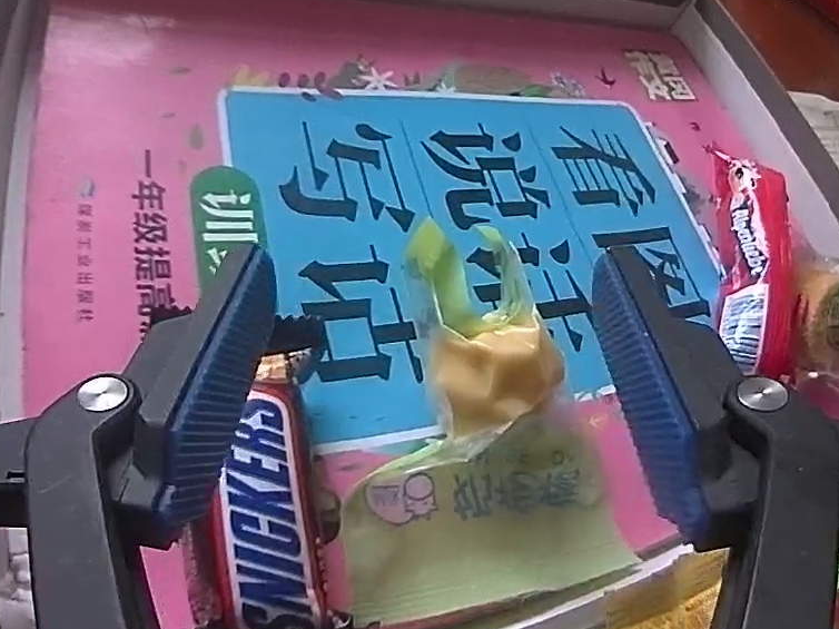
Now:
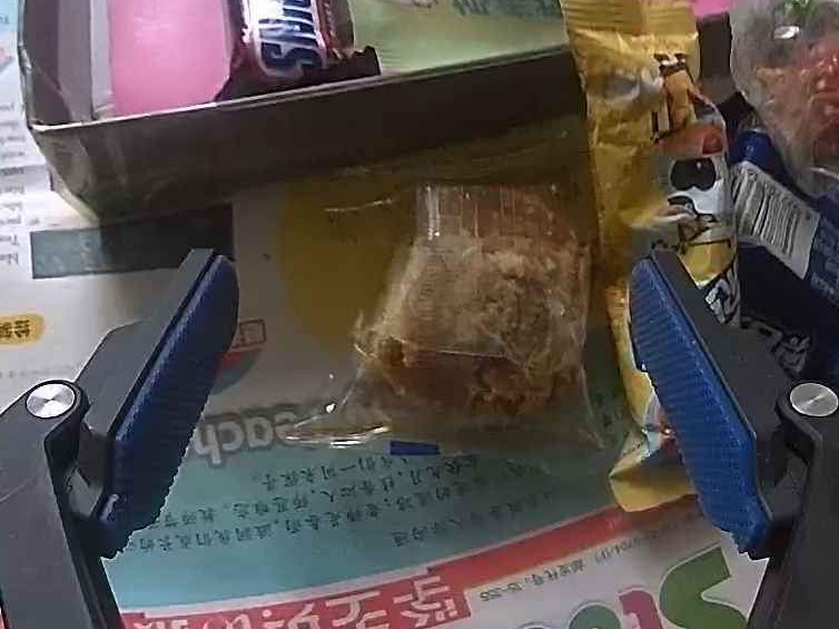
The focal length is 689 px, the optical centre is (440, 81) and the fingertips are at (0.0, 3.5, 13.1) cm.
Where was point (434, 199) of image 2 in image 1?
out of view
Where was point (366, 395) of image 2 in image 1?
out of view
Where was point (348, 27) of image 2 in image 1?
[344, 582]
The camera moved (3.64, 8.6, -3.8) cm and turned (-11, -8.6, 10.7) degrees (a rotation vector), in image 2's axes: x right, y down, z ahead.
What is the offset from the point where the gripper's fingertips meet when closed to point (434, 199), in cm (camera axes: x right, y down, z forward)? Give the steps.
In image 1: out of view, so can't triangulate
Depth by eye ≈ 13.7 cm
Right of the camera = (x - centre x) · depth / focal length = (434 - 440) · 13.7 / 689 = -0.1 cm
Down from the camera = (y - centre y) · depth / focal length = (199 - 81) · 13.7 / 689 = 2.3 cm
From the fingertips = (right, down, depth) - fingertips = (-0.1, 2.3, 13.7) - (0.0, 3.5, 13.1) = (-0.1, -1.2, 0.6) cm
Would closing now pinch that exact spot? maybe
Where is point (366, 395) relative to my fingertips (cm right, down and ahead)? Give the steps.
In image 1: out of view, so can't triangulate
Depth by eye ≈ 12.7 cm
Right of the camera ≈ -1.5 cm
Down from the camera ≈ 6.3 cm
From the fingertips = (right, down, depth) - fingertips = (-1.5, 6.3, 12.7) - (0.0, 3.5, 13.1) = (-1.5, 2.8, -0.4) cm
Would closing now pinch that exact spot? no
